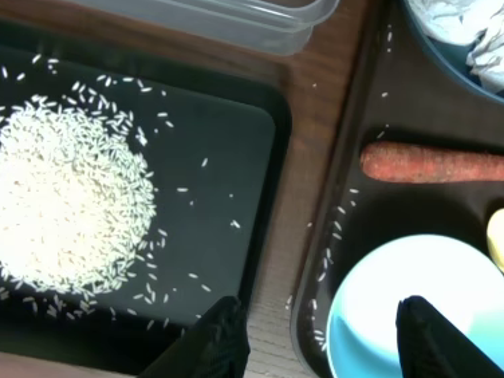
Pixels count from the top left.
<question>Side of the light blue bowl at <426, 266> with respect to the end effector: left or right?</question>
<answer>right</answer>
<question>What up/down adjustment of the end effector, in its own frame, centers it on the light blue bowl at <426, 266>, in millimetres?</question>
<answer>116 down</answer>
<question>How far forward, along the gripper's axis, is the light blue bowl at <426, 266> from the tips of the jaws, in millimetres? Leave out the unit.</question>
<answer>161</answer>
